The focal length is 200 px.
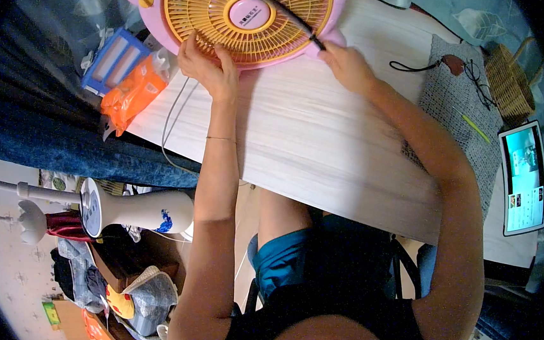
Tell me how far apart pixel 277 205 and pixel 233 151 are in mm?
295

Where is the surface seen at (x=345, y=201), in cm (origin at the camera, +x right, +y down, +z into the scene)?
(11.9, 5.1, 29.8)

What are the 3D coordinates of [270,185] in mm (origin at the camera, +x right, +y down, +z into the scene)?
(-3, 26, 333)

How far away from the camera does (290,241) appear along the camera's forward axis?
1.722 ft

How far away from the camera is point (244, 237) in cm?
115.2

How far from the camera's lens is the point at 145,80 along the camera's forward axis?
1.315ft

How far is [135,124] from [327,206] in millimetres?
575

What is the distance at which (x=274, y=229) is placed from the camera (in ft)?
1.836

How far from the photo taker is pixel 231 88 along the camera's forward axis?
299 millimetres

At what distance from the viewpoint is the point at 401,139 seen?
28.0 centimetres

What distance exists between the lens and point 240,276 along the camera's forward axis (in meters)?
1.125

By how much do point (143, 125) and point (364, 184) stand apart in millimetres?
596

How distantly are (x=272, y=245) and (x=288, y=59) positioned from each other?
0.492m

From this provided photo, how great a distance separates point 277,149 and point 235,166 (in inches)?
3.08

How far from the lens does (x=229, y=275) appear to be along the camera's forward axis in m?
0.265

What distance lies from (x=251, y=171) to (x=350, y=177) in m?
0.171

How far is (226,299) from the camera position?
22.5 cm

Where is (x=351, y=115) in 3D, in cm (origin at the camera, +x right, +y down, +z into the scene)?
(14.0, -9.5, 31.5)
